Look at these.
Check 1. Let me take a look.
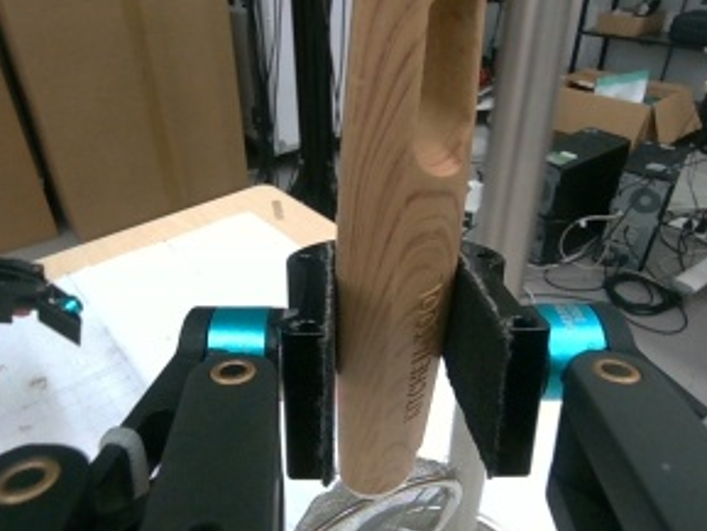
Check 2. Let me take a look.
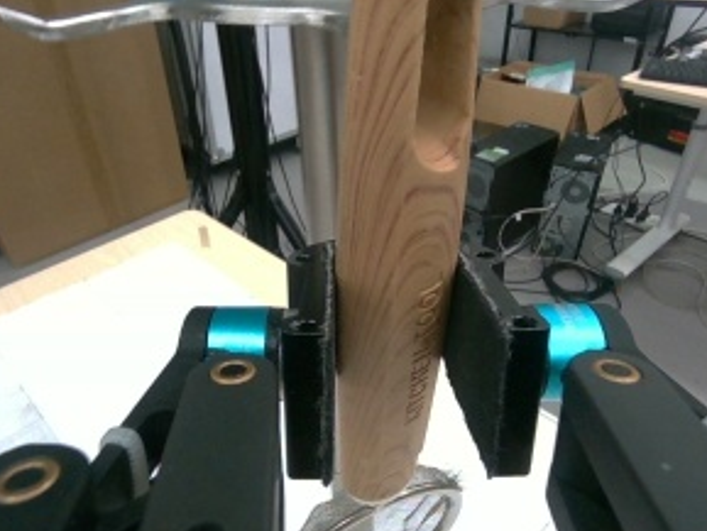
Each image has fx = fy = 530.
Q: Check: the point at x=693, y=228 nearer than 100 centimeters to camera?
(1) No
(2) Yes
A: 1
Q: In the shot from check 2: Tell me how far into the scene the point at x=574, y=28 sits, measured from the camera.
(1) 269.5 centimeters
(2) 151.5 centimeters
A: 1
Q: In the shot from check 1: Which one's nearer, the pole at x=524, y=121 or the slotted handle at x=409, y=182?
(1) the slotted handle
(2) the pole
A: 1
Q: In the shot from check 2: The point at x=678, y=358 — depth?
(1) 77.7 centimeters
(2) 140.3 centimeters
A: 2
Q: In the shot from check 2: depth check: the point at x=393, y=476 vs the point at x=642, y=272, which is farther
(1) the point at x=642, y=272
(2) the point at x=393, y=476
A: 1
